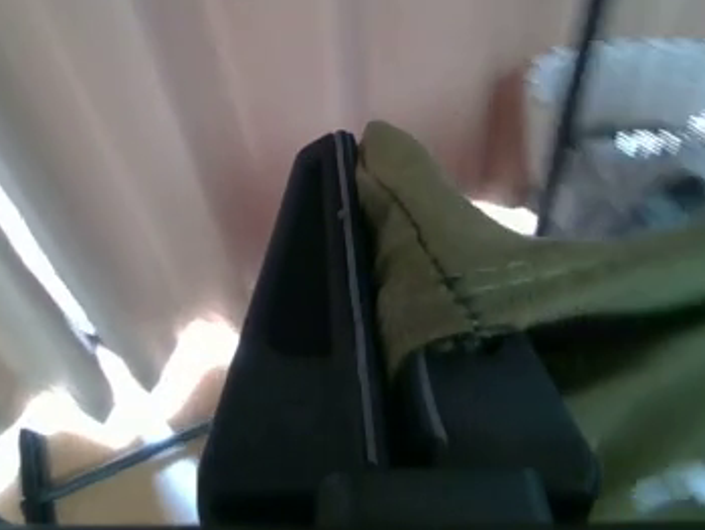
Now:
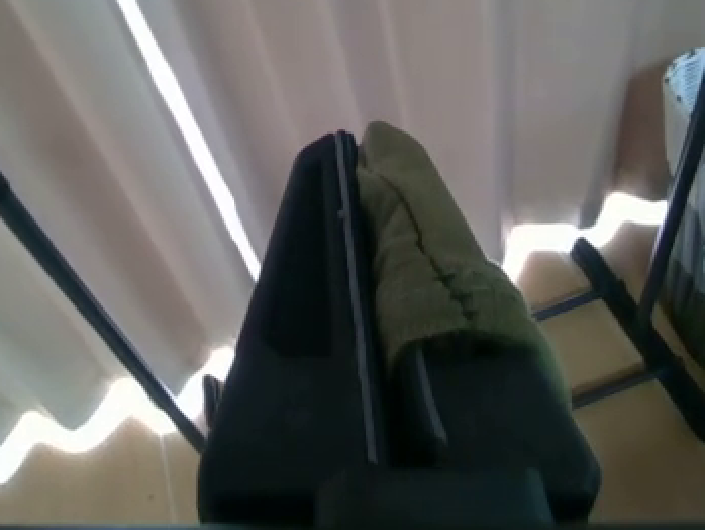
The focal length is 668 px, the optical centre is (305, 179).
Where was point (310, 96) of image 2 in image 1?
[112, 94]
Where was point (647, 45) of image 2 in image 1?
[507, 45]
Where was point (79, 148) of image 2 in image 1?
out of view
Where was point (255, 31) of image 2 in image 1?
[30, 9]
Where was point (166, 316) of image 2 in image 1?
out of view
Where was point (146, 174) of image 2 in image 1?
out of view
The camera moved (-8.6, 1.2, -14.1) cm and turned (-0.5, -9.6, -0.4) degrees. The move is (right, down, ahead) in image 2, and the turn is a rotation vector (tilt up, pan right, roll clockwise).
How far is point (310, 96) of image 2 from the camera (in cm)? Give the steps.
In image 1: (112, 94)
Lens distortion: small
Corrected for the turn = (112, 94) rotated by (0.5, 9.6, 0.4) degrees = (229, 90)
Disparity in x = 229 - 310 = -81 px
Pixels from centre = 229 - 305 = -76 px
Depth = (focal length · move right - pixels from centre · move ahead) / disparity = (668 · (-8.6) - (-76) · (-14.1)) / (-81) = (-5744.8 - 1071.6) / (-81) = -6816.4 / (-81) = 84.2 cm
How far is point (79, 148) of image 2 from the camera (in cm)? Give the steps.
In image 1: out of view, so can't triangulate
Estimated depth ≈ 83.2 cm
